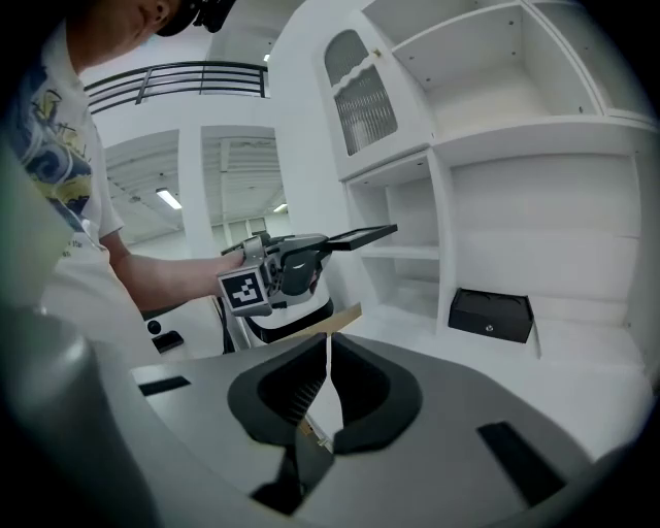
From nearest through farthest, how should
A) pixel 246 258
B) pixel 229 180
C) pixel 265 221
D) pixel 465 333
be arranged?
1. pixel 246 258
2. pixel 465 333
3. pixel 229 180
4. pixel 265 221

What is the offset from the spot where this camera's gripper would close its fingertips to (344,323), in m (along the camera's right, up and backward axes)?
(0.069, -0.230, -0.564)

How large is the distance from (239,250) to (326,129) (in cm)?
98.0

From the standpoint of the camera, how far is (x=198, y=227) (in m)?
1.04

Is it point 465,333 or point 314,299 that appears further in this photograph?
point 314,299

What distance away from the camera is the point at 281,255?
246 millimetres

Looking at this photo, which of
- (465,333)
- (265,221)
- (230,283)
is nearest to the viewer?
(230,283)

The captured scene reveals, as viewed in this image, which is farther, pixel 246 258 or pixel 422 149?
pixel 422 149

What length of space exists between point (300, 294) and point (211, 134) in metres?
1.95

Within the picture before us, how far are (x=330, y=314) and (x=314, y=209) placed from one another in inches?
29.17

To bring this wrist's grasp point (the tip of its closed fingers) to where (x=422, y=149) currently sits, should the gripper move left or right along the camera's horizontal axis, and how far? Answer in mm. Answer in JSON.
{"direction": "right", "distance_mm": 207}

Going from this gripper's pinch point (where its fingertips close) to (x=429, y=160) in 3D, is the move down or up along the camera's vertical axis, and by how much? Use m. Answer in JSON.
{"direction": "up", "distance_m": 0.270}

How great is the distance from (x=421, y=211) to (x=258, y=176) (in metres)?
3.33

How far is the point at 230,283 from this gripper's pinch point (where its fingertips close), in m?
0.12

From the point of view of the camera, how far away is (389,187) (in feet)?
1.90

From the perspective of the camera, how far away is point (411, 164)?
332 mm

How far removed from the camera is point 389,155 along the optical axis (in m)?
0.32

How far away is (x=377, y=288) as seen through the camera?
588 millimetres

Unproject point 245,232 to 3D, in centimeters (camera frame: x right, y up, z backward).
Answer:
(-278.5, 90.8, -471.6)

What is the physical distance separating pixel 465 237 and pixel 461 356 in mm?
363

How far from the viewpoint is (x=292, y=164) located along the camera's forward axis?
47.46 inches

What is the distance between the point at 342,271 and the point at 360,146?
761 millimetres

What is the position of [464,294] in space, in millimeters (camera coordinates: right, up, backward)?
(438, -112, -416)

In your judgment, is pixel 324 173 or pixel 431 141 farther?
pixel 324 173

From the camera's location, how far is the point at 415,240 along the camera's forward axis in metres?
0.57

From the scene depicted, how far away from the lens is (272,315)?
2.350 feet

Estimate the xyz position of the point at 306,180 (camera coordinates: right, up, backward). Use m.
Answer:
(-0.183, 0.601, -1.103)
